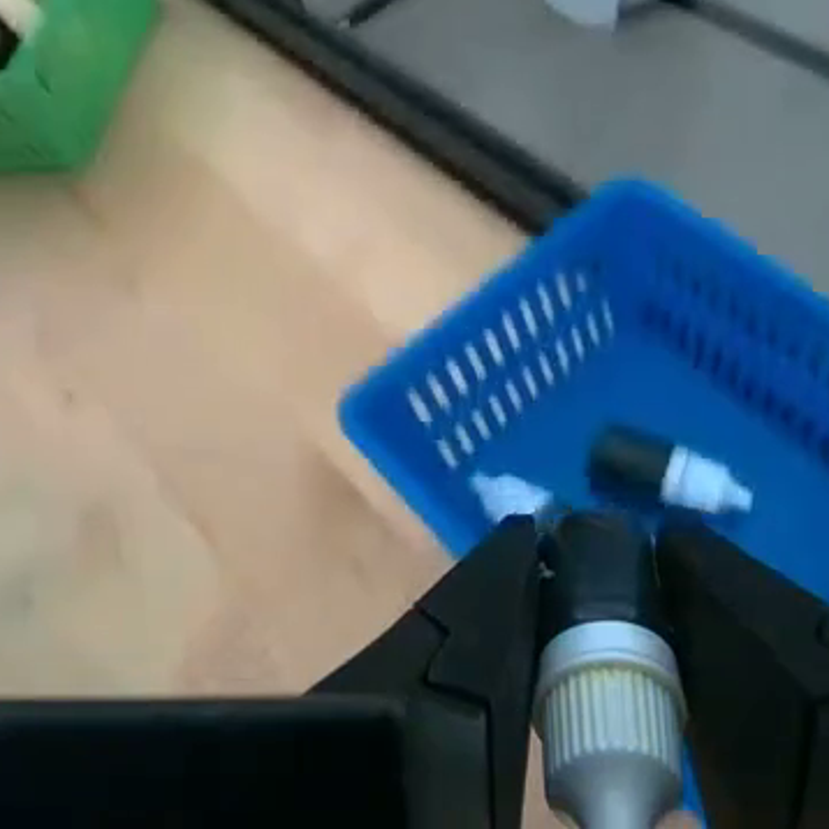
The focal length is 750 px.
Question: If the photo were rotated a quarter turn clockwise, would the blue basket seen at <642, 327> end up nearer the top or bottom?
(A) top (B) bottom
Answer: B

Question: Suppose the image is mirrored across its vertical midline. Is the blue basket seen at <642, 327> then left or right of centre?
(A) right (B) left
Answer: B

